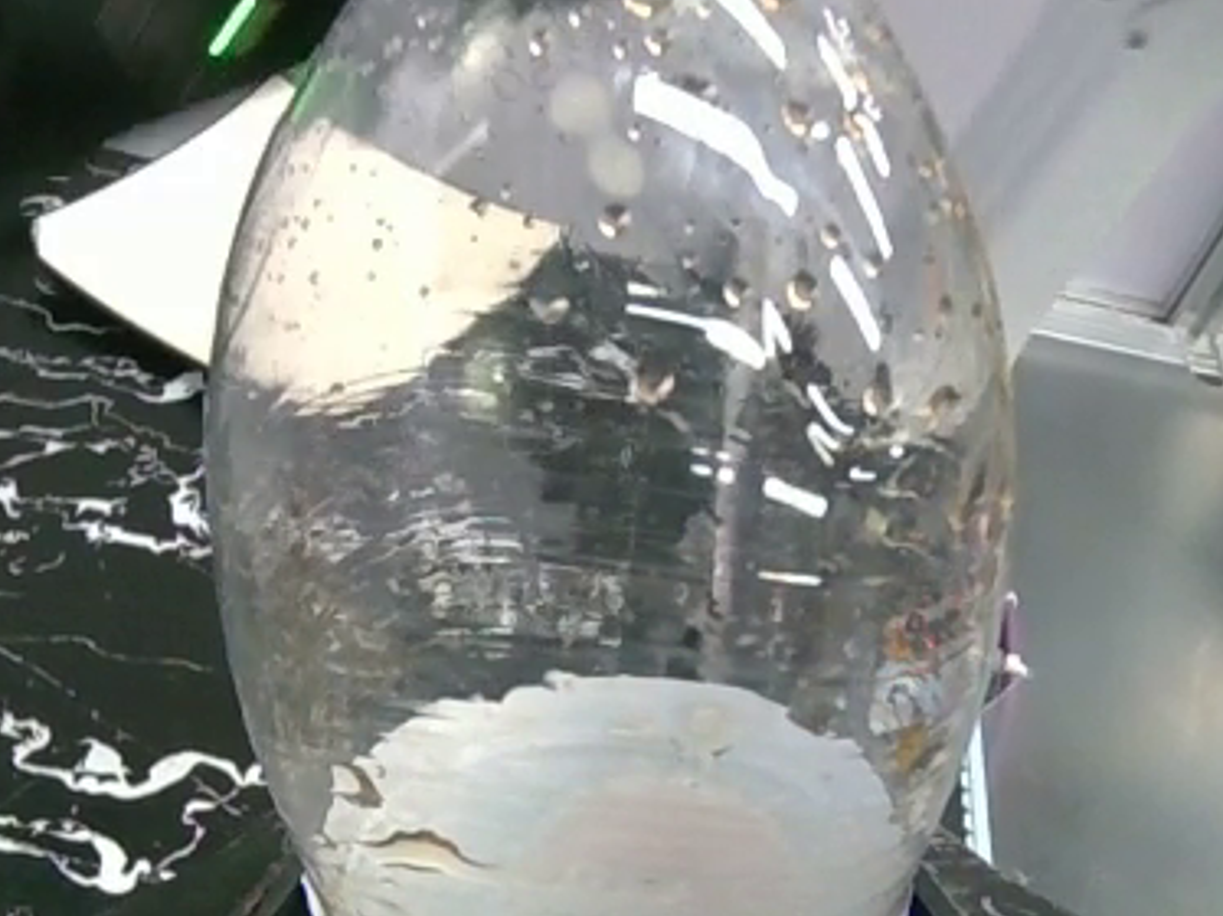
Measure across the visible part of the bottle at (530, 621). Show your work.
Actual size ≈ 5.3 cm
Edges: (227, 621), (992, 621)
Apparent size = 992 - 227 = 765 px
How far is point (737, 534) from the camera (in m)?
0.08
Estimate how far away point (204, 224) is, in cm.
68.8
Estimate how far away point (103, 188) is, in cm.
71.6
